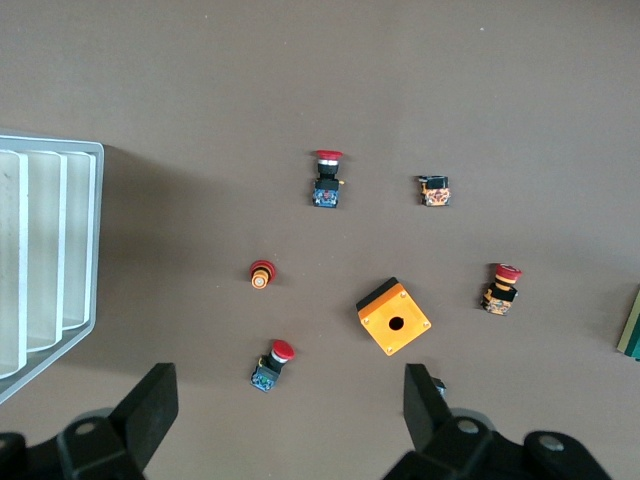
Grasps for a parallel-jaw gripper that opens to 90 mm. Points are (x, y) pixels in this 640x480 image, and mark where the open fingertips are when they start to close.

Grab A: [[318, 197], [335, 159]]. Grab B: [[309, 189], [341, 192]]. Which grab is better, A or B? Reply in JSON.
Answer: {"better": "B", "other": "too_narrow"}

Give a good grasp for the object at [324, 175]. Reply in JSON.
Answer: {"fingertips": [[307, 177], [345, 179]]}

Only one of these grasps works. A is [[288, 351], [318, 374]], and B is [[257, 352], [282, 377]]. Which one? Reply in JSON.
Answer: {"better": "B", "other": "finger_hits_object"}

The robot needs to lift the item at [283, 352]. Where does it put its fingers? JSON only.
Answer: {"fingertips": [[256, 352], [287, 370]]}

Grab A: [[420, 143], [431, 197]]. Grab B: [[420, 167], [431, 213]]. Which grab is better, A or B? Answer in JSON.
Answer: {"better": "B", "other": "finger_hits_object"}

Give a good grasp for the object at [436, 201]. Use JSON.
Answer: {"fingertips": [[413, 193], [450, 185]]}

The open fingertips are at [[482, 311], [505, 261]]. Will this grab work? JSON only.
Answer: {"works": true}

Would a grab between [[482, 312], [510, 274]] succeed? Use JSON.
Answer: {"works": false, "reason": "finger_hits_object"}

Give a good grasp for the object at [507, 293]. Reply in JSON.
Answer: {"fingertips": [[486, 313], [512, 262]]}

